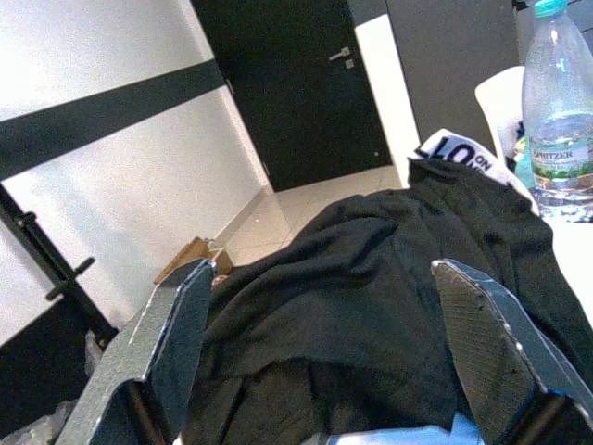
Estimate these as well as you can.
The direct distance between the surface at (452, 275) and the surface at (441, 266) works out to 0.9cm.
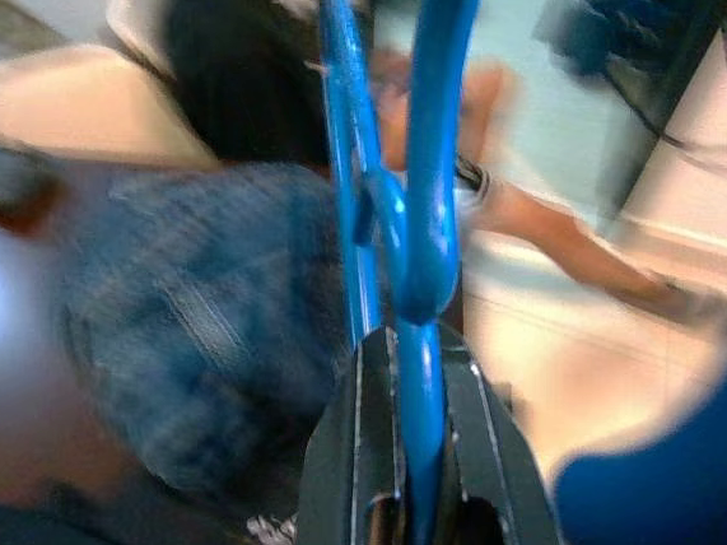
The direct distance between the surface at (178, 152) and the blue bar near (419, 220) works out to 89.0cm.
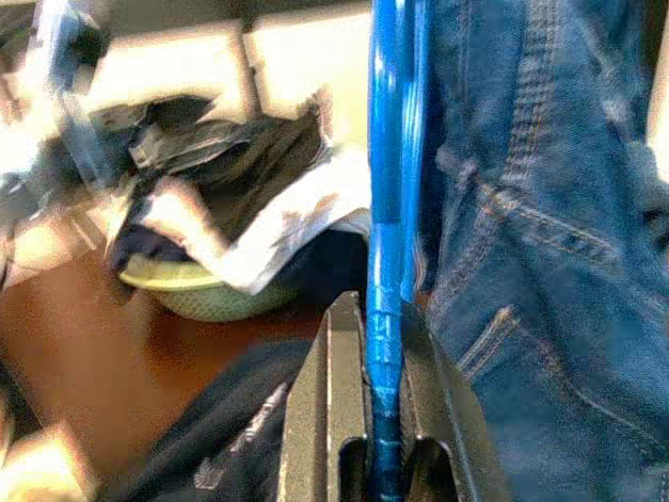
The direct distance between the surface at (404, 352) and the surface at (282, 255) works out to 36.5cm.
